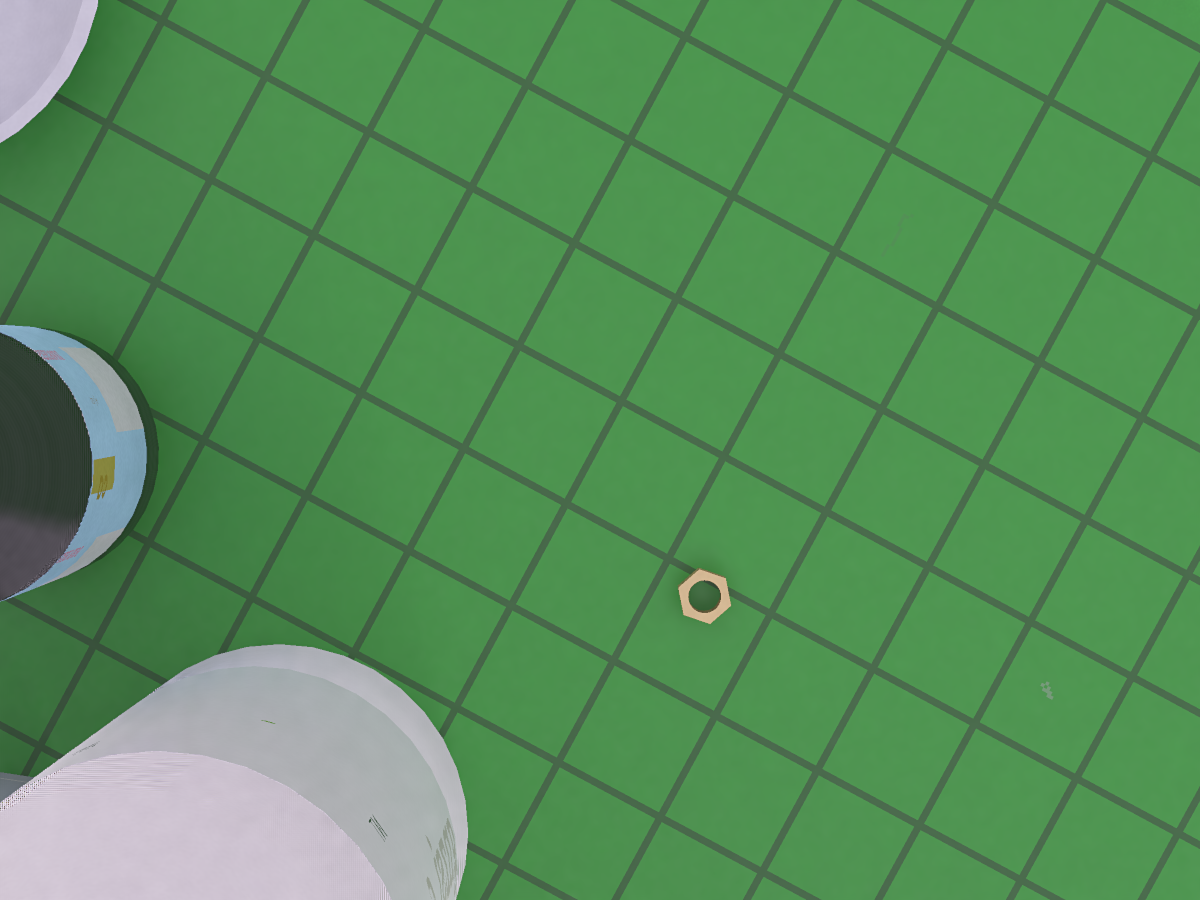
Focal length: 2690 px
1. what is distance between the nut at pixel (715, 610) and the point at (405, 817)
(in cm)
11.1cm
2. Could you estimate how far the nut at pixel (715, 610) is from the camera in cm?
53.5cm
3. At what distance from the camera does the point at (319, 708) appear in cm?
46.7cm
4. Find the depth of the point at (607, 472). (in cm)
53.9cm
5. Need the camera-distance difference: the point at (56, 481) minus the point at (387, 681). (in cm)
-8.6cm
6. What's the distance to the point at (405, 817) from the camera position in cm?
44.2cm
